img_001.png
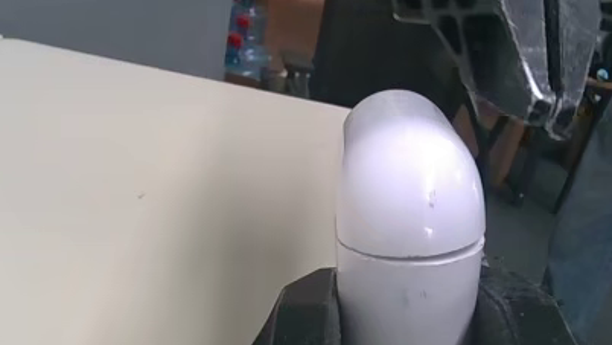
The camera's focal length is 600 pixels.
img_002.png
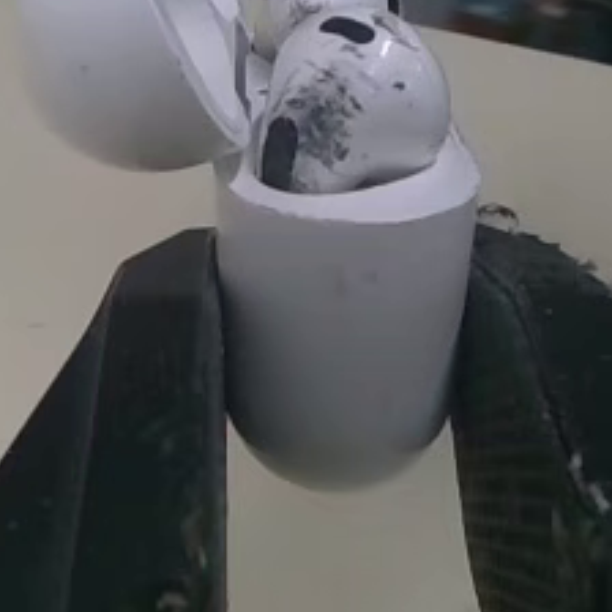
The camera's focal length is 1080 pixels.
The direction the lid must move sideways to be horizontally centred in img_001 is left.
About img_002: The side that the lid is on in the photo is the left.
